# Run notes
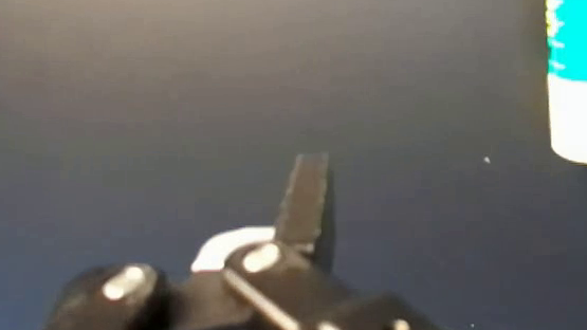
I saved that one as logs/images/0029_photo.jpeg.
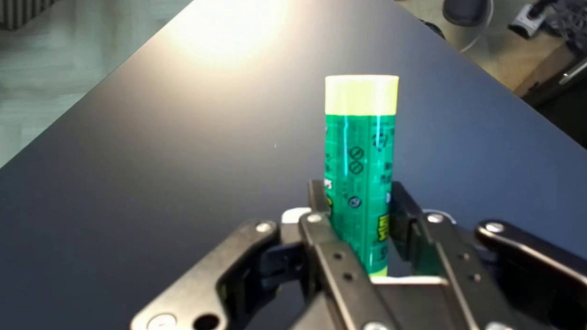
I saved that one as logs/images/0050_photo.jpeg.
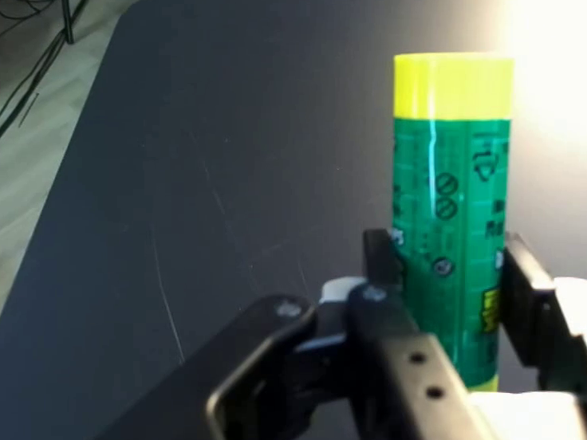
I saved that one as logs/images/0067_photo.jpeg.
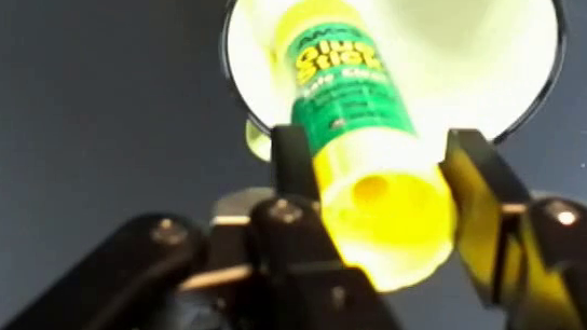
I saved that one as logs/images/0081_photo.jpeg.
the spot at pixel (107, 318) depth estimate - 10.0cm
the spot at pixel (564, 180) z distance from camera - 38.1cm
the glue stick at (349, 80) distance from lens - 18.6cm
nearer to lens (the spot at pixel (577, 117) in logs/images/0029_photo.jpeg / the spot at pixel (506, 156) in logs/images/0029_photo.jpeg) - The spot at pixel (577, 117) in logs/images/0029_photo.jpeg
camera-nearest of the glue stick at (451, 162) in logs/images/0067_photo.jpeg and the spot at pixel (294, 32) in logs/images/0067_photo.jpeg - The glue stick at (451, 162) in logs/images/0067_photo.jpeg
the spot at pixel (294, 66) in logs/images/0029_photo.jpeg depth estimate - 30.6cm
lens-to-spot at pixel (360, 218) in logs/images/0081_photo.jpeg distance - 16.7cm
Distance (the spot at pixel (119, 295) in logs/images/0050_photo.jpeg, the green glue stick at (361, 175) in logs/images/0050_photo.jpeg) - 32.5cm
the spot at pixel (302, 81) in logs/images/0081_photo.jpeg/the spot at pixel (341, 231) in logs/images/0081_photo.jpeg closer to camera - The spot at pixel (341, 231) in logs/images/0081_photo.jpeg
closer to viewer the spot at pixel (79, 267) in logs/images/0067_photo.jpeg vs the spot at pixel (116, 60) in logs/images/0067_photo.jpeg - The spot at pixel (79, 267) in logs/images/0067_photo.jpeg
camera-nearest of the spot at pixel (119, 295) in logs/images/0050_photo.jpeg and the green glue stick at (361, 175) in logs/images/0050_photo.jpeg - The green glue stick at (361, 175) in logs/images/0050_photo.jpeg
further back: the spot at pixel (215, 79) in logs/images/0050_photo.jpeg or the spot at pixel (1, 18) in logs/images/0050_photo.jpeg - The spot at pixel (1, 18) in logs/images/0050_photo.jpeg
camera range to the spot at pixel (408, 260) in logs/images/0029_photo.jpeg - 32.8cm
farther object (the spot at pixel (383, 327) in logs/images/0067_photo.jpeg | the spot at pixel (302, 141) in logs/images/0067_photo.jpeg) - The spot at pixel (302, 141) in logs/images/0067_photo.jpeg
